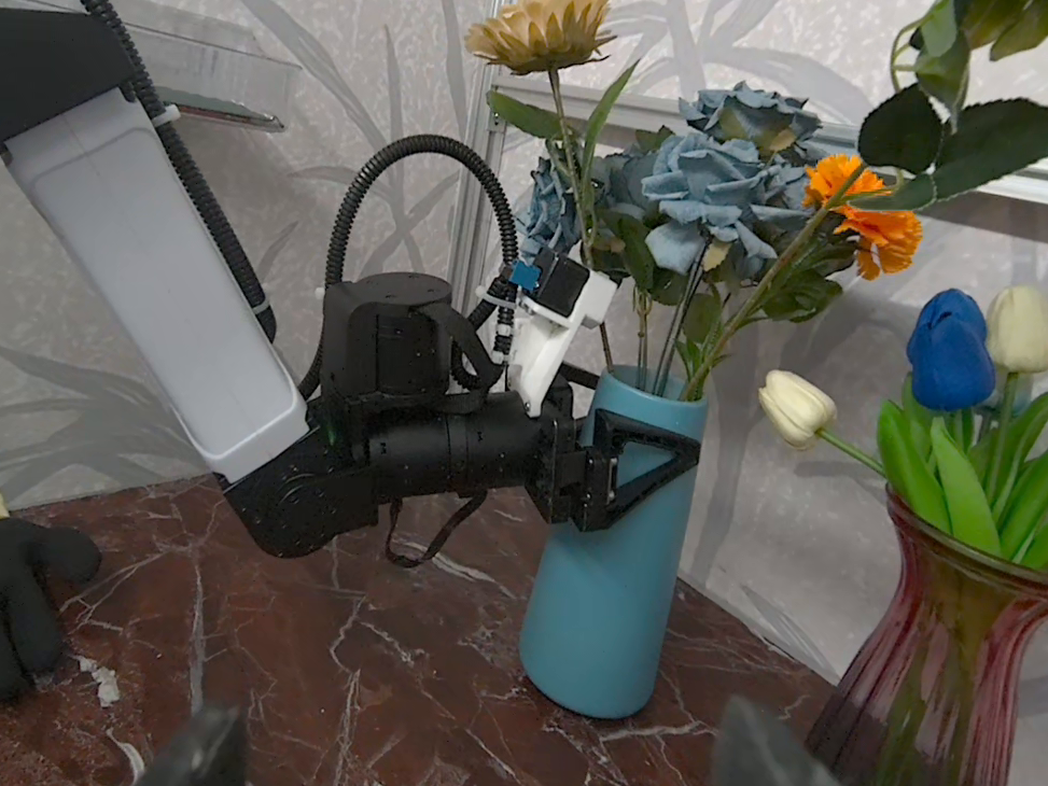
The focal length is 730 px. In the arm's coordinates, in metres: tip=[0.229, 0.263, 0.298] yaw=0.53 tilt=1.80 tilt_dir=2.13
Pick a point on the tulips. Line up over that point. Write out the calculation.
Tulips: pixel (1023, 328)
Where the gripper would land: below the image
Error right in the image ≈ 0.284 m
Error up in the image ≈ 0.287 m
Image right, in the arm's axes = (cos(yaw), sin(yaw)) = (cos(0.53), sin(0.53)) = (0.863, 0.506)
Image up, in the arm's axes = (-sin(yaw), cos(yaw)) = (-0.506, 0.863)
Move = error right * image right + error up * image up = 0.284 * (0.863, 0.506) + 0.287 * (-0.506, 0.863) = (0.100, 0.391) m
Target = tip + move = (0.229, 0.263) + (0.100, 0.391) = (0.329, 0.654) m
Distance to move = sqrt(0.100^2 + 0.391^2) = 0.404 m
Already lined up (within 0.02 m)? 0.404 >= 0.02, so no
